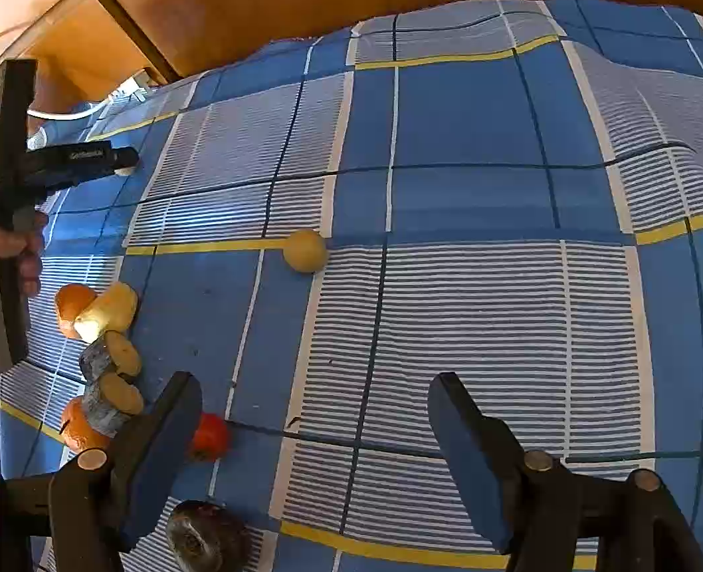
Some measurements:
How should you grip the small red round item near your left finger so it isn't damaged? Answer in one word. Gently
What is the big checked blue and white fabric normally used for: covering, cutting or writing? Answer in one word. Covering
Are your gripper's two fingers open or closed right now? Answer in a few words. They are open.
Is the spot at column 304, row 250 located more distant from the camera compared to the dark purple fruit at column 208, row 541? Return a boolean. True
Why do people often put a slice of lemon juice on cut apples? The acid in lemon juice slows the apple's flesh from turning brown.
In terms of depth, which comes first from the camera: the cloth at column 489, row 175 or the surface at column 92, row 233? The cloth at column 489, row 175
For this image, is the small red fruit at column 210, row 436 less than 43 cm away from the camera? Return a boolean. True
